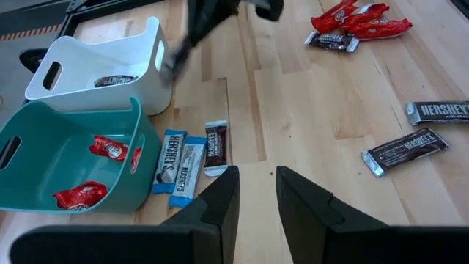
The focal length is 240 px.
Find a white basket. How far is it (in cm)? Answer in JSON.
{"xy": [96, 70], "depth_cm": 44.6}
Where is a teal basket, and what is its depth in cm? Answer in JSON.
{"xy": [69, 165], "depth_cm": 35.6}
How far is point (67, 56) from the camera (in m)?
0.403
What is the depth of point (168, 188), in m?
0.299
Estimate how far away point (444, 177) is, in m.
0.247
